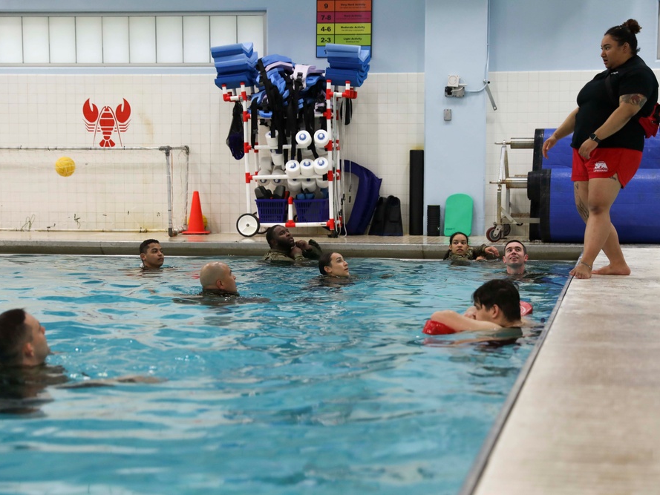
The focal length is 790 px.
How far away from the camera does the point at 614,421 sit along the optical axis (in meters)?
2.16

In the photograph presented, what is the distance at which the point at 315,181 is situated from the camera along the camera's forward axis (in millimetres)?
9913

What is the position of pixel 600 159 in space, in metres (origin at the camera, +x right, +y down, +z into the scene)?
(1.71, -0.55, 5.05)

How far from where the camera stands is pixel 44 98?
1129 centimetres

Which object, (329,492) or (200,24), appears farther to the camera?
(200,24)

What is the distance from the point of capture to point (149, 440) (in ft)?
8.41

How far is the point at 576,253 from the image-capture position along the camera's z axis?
835 cm

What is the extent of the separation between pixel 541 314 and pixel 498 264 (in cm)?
266

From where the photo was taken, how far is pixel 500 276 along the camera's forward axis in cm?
692

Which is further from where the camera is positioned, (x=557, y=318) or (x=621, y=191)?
(x=621, y=191)

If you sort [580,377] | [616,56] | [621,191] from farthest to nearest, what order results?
[621,191] → [616,56] → [580,377]

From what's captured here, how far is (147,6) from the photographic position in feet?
36.2

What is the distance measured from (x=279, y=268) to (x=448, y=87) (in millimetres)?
4166

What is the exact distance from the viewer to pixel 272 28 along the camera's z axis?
1093cm

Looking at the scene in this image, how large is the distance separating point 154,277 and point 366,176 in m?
4.47

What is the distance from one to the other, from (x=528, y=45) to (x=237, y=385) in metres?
8.53

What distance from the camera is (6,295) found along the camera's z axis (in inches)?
236

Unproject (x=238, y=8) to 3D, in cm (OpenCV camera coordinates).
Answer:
(-127, -332, 1099)

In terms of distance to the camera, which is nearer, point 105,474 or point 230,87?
point 105,474

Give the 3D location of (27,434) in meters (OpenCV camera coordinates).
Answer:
(-1.01, 0.63, 2.64)

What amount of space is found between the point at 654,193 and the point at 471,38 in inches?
132

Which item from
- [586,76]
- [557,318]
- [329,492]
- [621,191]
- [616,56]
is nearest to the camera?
[329,492]

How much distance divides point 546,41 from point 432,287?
552cm
